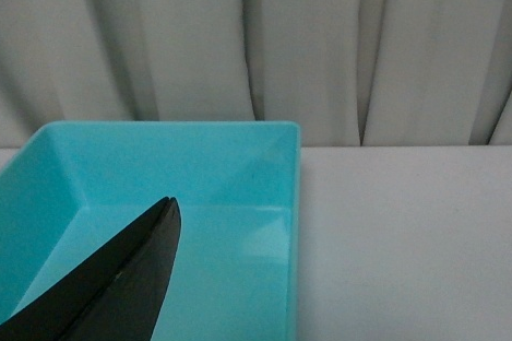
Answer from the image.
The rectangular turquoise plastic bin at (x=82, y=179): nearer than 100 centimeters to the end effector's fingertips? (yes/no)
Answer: yes
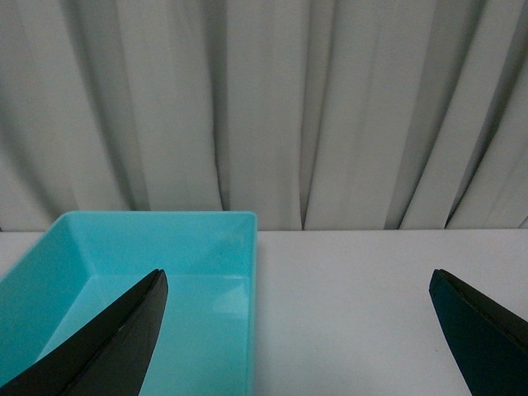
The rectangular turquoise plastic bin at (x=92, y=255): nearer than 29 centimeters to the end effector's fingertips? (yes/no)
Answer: no
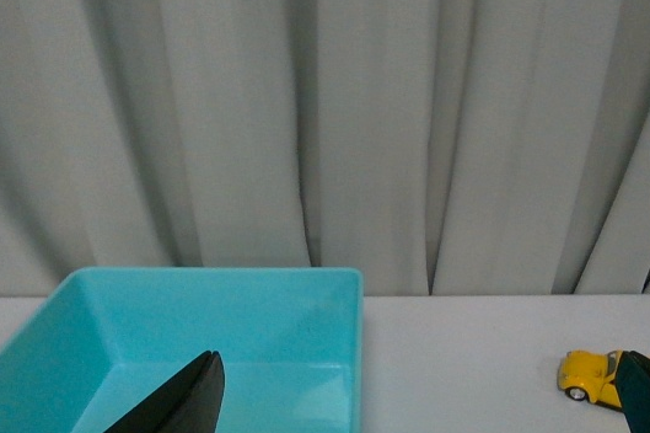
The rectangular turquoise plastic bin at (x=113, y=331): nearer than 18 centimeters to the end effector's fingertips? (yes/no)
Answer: no
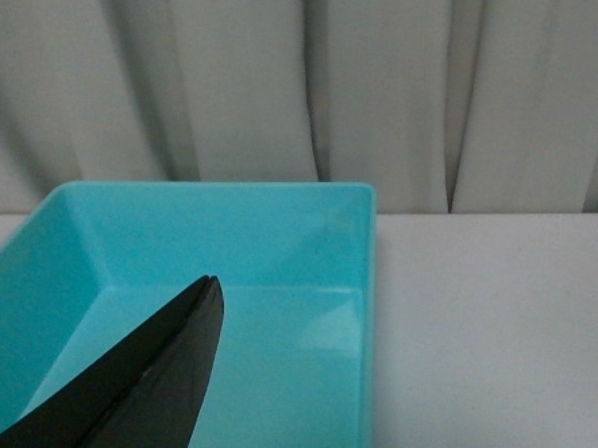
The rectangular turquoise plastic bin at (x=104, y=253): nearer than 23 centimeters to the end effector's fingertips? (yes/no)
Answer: no
